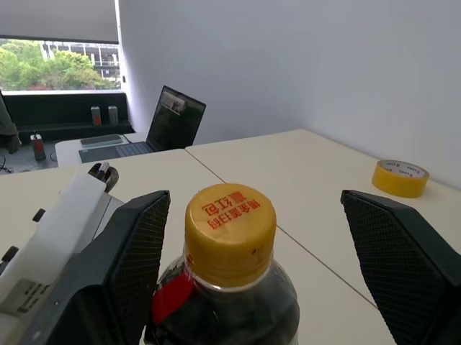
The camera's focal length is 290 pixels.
Question: Quick check: width of the yellow cap at <231, 223> (m)? Just the number.
Answer: 0.025

